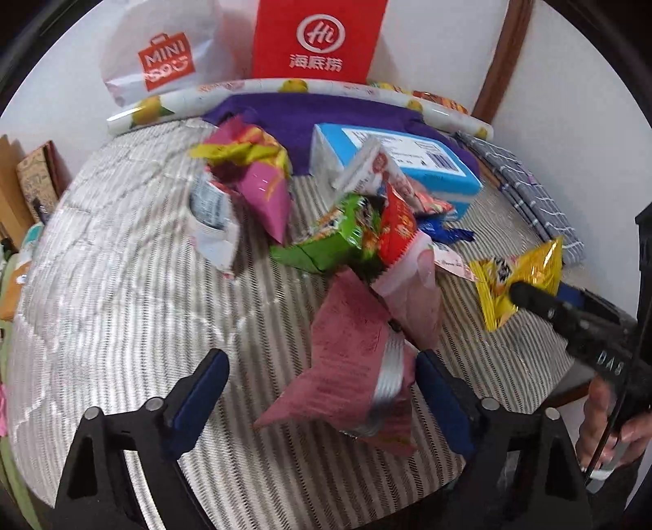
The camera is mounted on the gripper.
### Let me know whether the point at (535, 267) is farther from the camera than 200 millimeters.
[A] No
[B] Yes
A

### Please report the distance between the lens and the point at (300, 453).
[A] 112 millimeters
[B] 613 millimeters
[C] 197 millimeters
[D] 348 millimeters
A

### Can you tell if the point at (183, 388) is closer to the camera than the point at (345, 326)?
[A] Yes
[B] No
A

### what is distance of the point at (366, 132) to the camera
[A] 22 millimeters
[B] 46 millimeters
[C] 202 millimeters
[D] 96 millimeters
C

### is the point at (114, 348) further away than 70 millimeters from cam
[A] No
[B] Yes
B

